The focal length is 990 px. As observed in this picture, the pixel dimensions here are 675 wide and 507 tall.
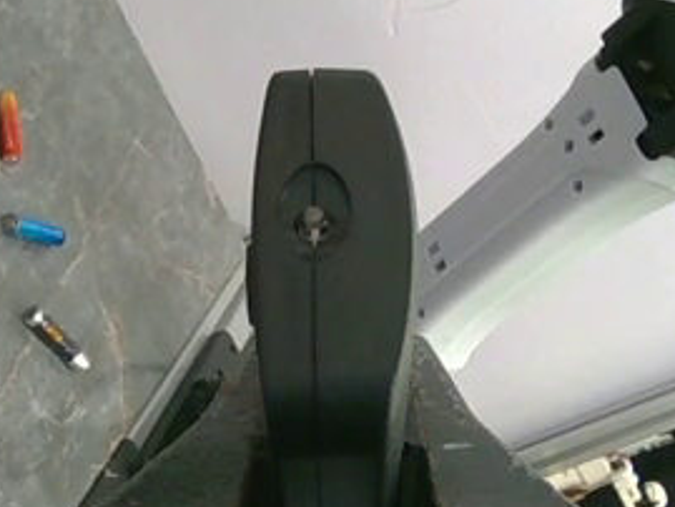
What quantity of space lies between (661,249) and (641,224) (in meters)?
0.030

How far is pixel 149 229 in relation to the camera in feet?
2.152

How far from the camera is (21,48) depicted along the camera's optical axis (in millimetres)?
591

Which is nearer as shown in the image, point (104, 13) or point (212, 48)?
point (104, 13)

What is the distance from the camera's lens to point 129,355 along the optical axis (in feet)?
1.832

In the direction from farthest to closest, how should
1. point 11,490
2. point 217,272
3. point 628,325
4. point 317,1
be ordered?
point 628,325 → point 317,1 → point 217,272 → point 11,490

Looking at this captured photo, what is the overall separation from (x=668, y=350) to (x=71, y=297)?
0.567 m

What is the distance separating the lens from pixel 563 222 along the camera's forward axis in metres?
0.431

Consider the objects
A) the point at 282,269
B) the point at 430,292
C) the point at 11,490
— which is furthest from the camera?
the point at 430,292

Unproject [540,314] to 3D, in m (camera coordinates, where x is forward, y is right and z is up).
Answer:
(0.876, 0.181, -0.055)

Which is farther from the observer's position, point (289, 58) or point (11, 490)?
point (289, 58)

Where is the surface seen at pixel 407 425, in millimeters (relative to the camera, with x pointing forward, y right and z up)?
(104, 7, -18)

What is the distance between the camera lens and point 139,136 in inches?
27.94

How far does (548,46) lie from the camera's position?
2.656 feet

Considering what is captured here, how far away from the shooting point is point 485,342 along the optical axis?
88.8 cm

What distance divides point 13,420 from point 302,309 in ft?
1.265

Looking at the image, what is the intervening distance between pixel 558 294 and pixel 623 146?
1.574ft

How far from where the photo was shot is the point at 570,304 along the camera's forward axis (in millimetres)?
870

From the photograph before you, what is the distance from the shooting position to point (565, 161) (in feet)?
1.401

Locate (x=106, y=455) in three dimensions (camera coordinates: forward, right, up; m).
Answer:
(0.496, -0.115, -0.101)

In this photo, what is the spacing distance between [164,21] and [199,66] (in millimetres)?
46

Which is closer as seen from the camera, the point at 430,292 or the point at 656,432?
the point at 430,292
